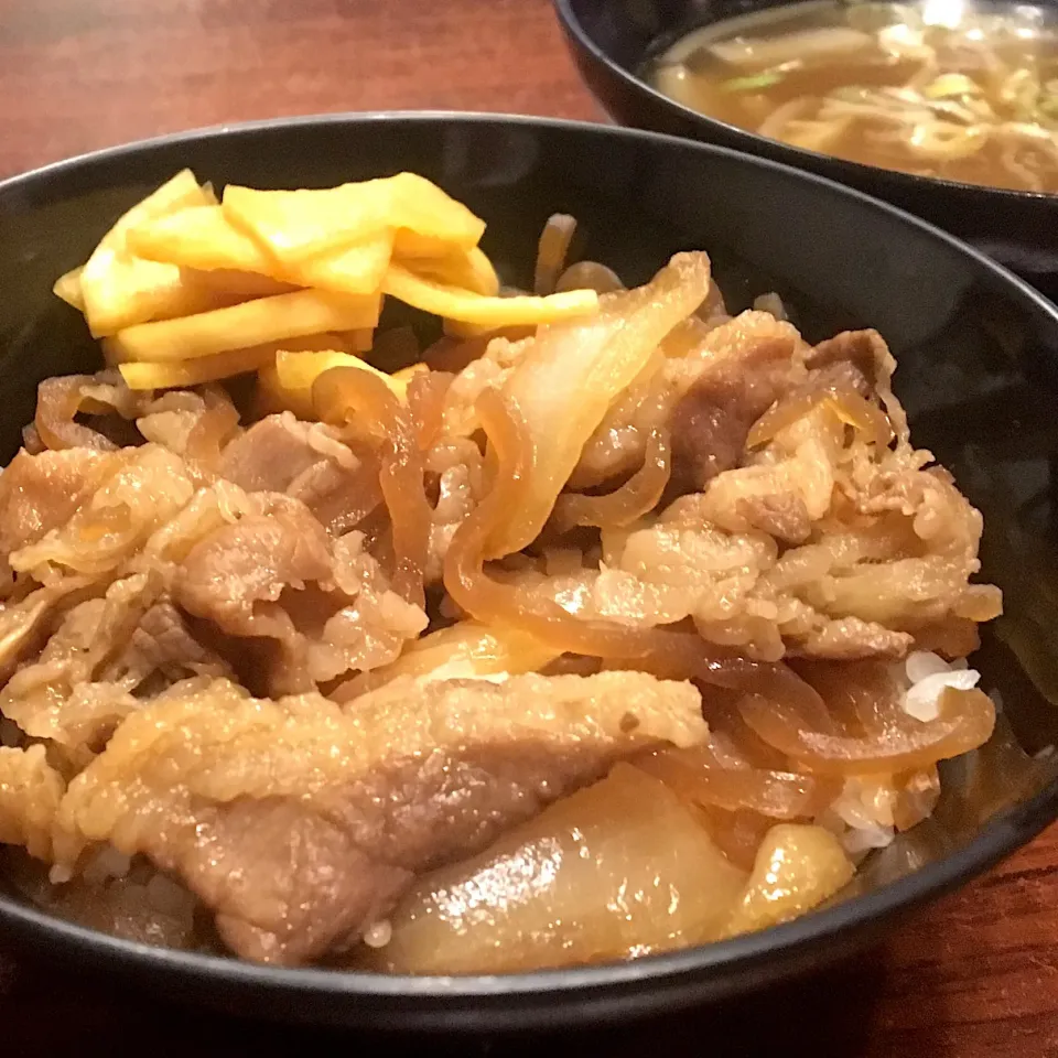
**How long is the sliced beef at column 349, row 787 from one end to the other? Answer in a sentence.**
Lengthwise, the sliced beef at column 349, row 787 comes in at around 2.8in.

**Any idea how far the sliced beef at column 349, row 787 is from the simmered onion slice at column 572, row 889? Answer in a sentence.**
Going straight from the sliced beef at column 349, row 787 to the simmered onion slice at column 572, row 889 covers 1.1in.

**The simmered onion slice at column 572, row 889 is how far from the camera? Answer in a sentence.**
The distance between the lens and the simmered onion slice at column 572, row 889 is 8.0in.

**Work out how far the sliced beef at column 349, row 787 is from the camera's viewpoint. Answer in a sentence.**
From the lens, the sliced beef at column 349, row 787 is about 7.8in away.

